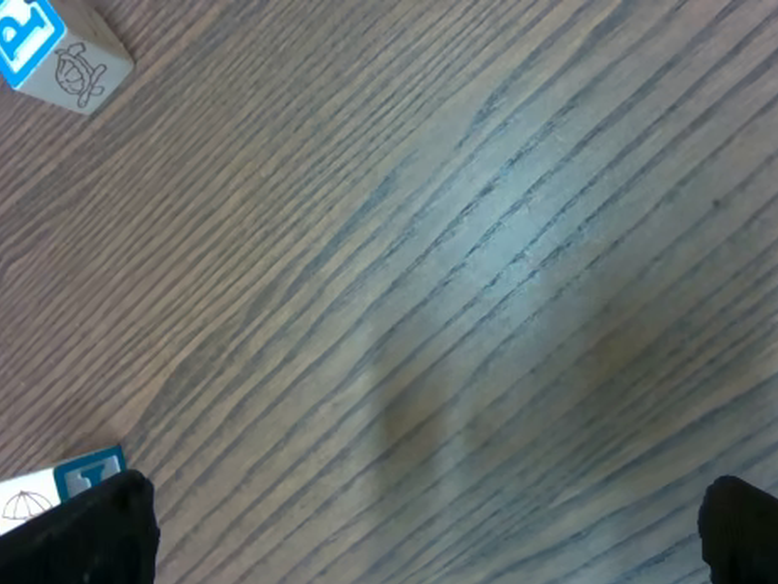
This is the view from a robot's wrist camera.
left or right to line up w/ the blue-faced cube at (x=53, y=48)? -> left
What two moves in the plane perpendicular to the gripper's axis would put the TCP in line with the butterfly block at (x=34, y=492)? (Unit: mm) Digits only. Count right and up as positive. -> [-145, -70]
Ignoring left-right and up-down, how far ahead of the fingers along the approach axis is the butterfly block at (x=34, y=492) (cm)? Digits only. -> 7.4
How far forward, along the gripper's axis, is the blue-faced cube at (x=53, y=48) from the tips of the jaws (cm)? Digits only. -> 13.5
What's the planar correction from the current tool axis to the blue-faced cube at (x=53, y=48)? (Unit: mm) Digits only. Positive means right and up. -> [-136, 73]
